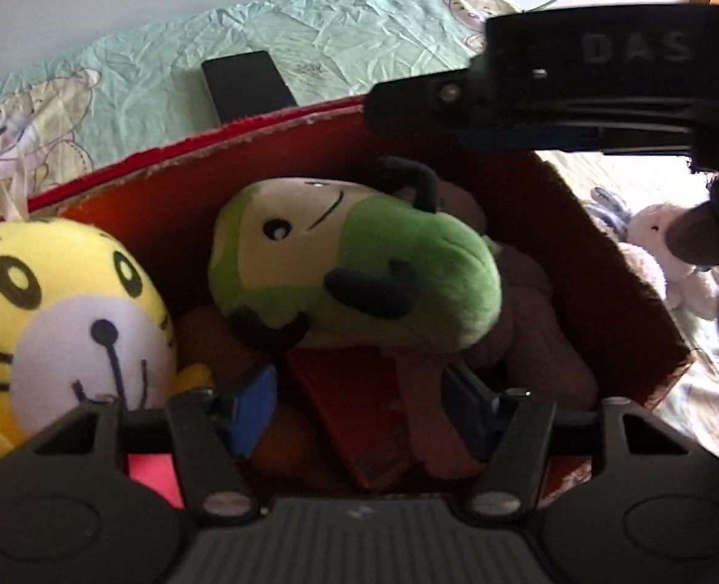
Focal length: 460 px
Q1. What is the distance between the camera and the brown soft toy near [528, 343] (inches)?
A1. 8.3

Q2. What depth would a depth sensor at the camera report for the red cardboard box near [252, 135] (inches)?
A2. 7.5

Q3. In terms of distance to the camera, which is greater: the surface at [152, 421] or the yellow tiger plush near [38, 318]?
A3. yellow tiger plush near [38, 318]

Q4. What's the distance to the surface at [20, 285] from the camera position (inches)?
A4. 4.5

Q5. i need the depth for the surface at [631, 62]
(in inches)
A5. 2.4

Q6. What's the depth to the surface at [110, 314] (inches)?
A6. 5.7

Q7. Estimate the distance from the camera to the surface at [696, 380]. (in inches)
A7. 12.0

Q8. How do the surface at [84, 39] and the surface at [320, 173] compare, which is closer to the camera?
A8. surface at [320, 173]

